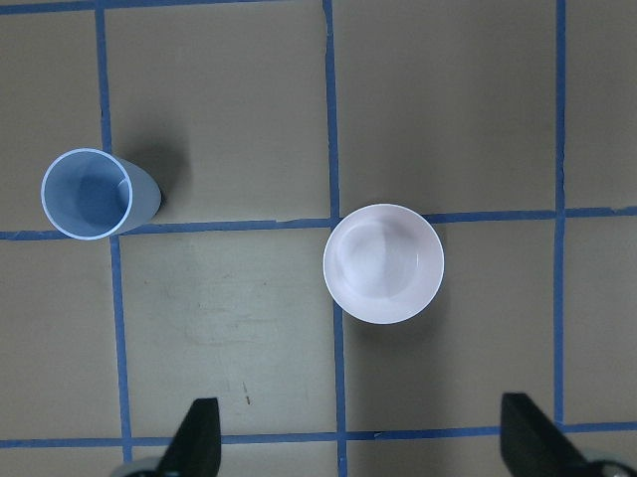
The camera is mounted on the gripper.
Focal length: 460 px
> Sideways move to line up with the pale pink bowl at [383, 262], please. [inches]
2.0 in right.
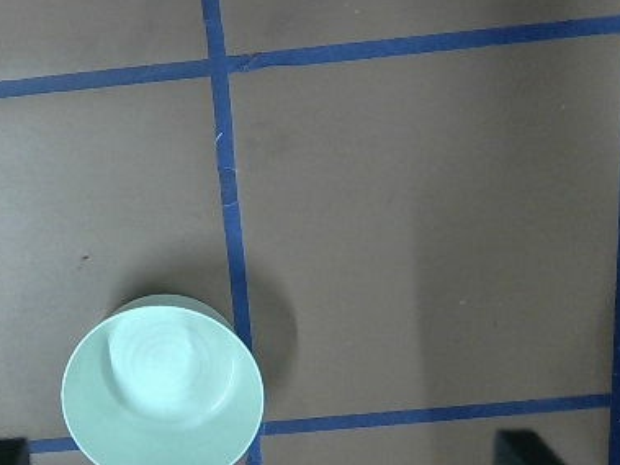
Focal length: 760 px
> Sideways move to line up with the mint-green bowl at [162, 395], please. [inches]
1.5 in left.
